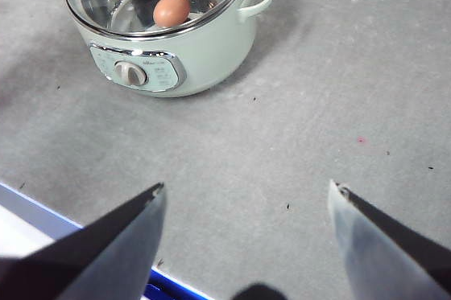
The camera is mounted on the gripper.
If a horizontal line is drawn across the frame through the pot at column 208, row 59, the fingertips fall below it.
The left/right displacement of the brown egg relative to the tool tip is 11.2 centimetres to the left.
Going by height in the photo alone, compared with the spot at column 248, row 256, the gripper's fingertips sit higher.
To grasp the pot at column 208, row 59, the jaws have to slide left.
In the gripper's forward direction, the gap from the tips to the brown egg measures 40.4 centimetres.
